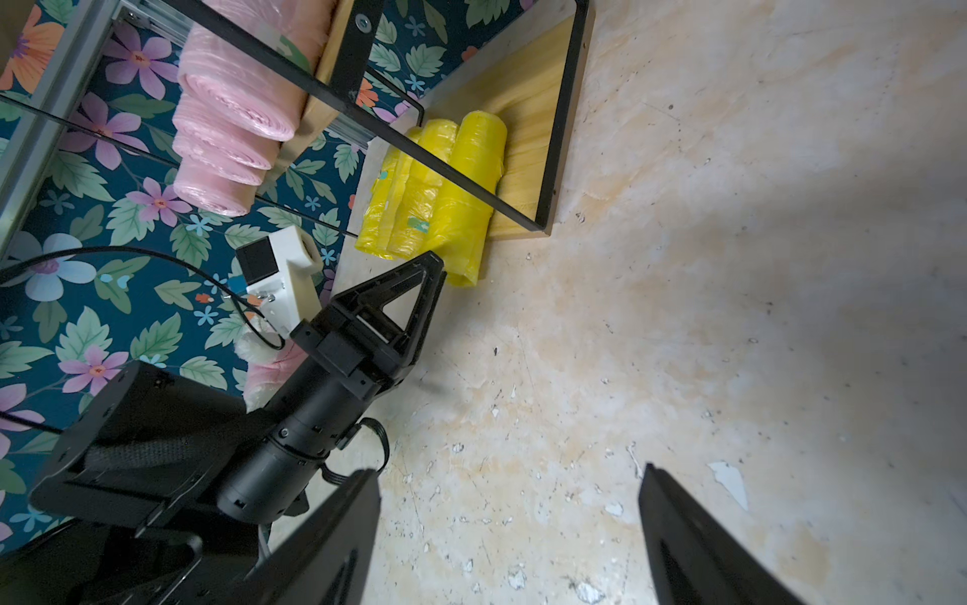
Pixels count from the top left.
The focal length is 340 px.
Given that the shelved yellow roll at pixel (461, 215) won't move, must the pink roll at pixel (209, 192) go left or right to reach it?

right

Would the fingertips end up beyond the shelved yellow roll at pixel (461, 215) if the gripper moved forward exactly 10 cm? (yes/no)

no

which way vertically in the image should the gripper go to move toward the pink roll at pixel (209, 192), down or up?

up

